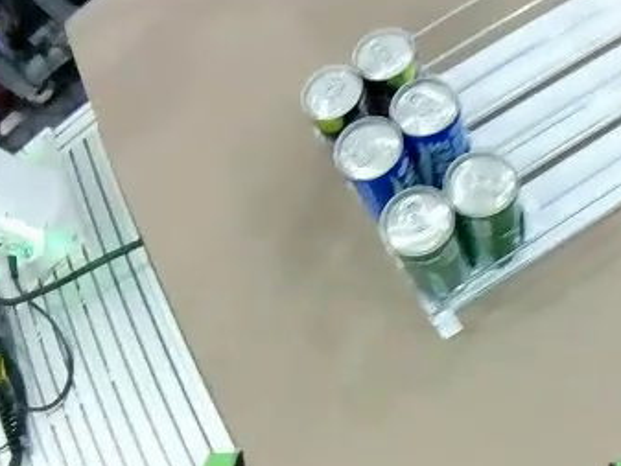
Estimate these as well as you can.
The distance between the lens and point 430,387 is 55.7 cm.
The distance between the lens and point 87,81 is 82.8 cm.
The distance between the lens and point 111,291 is 87.0 cm.
